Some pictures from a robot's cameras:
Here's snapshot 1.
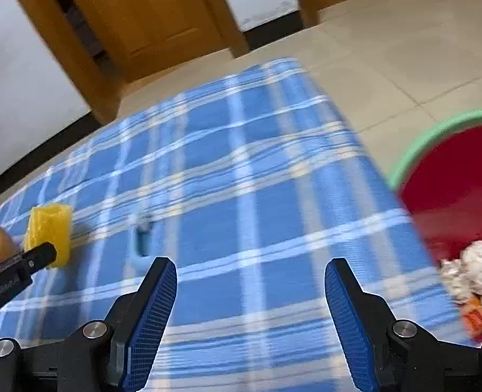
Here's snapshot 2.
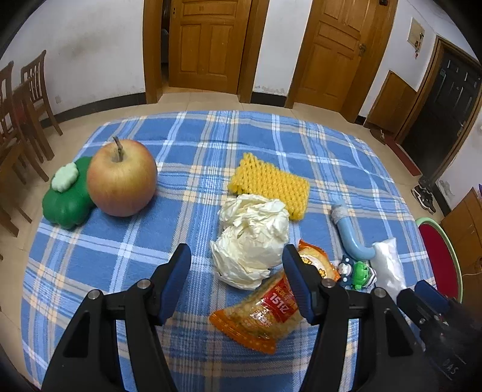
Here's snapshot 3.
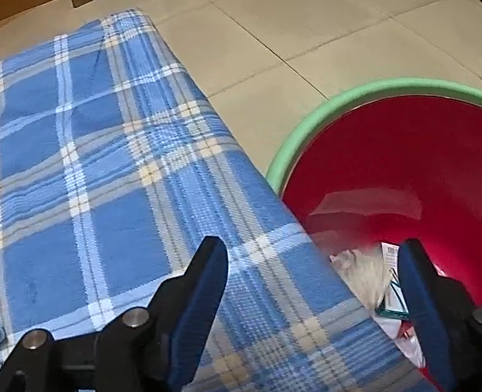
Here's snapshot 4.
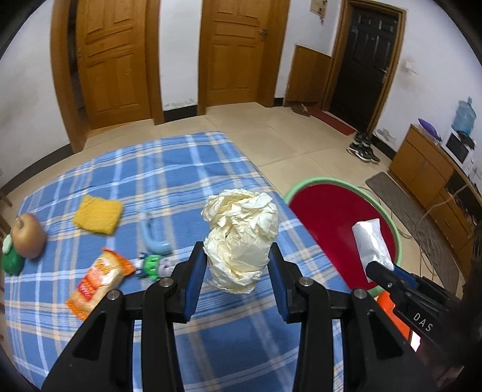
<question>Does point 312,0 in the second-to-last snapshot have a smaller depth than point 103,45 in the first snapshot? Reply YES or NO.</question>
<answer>YES.</answer>
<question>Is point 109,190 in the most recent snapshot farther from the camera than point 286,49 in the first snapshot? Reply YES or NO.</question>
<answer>NO.</answer>
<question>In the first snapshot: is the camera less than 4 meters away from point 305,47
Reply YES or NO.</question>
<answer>YES.</answer>
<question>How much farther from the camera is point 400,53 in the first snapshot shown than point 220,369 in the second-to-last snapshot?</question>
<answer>1.08 meters.</answer>
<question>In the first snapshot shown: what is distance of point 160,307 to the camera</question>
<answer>~0.10 meters.</answer>
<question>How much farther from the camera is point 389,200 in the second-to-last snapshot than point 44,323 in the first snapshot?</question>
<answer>0.10 meters.</answer>
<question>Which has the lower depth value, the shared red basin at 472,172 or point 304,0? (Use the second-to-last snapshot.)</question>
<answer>The shared red basin at 472,172.</answer>
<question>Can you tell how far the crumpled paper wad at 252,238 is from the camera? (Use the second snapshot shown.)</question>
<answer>~0.11 meters.</answer>
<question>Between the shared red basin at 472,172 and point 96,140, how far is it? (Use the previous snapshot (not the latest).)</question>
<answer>~0.30 meters.</answer>
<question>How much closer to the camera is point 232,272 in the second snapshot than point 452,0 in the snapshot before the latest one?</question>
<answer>1.15 meters.</answer>
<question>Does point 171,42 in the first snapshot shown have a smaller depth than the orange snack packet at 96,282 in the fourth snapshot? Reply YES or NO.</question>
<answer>NO.</answer>
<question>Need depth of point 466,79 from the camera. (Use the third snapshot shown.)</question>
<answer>~0.98 meters.</answer>
